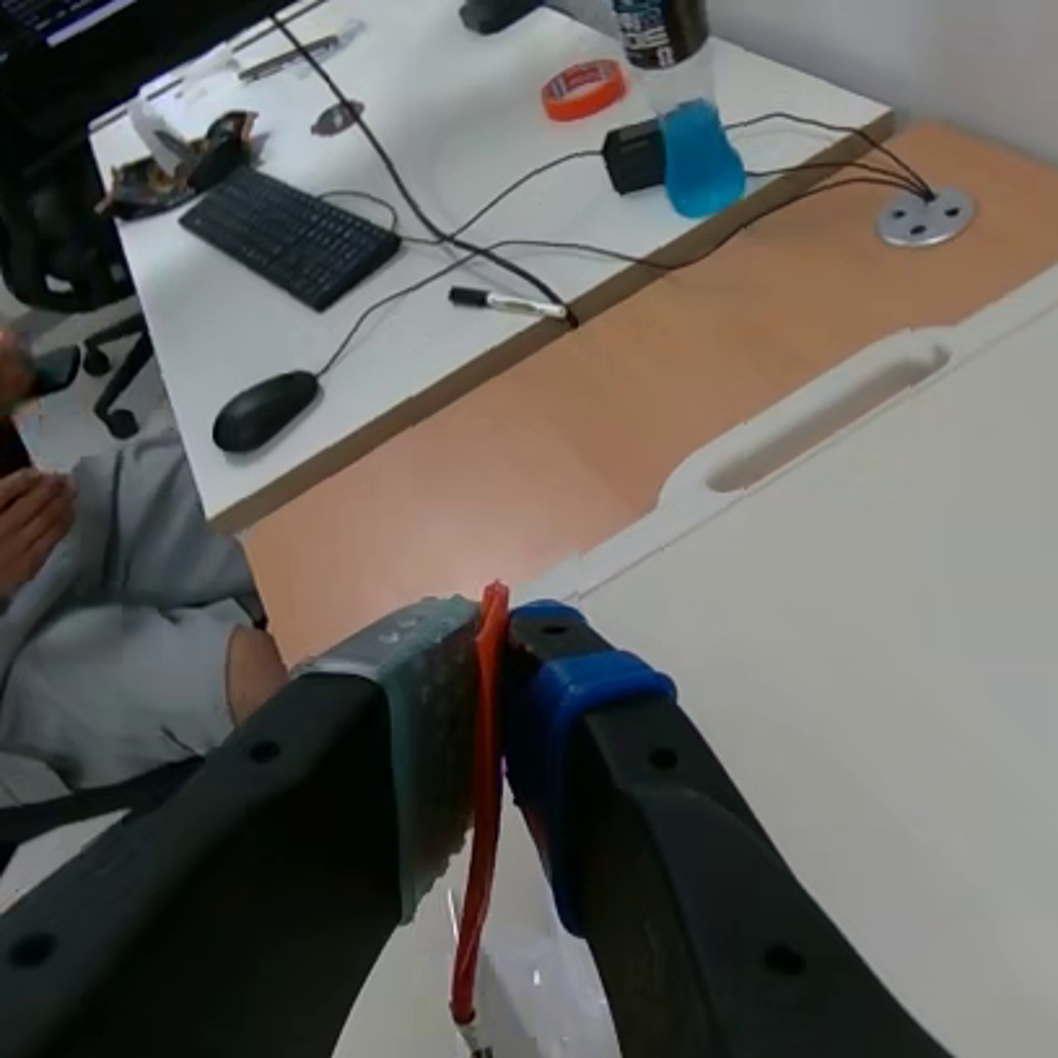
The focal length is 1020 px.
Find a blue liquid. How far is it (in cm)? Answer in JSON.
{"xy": [701, 162], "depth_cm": 85.6}
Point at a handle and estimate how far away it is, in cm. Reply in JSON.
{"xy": [903, 361], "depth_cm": 39.3}
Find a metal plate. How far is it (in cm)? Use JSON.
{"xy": [908, 221], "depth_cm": 79.0}
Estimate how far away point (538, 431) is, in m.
0.78
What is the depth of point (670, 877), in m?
0.07
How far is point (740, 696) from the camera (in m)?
0.32
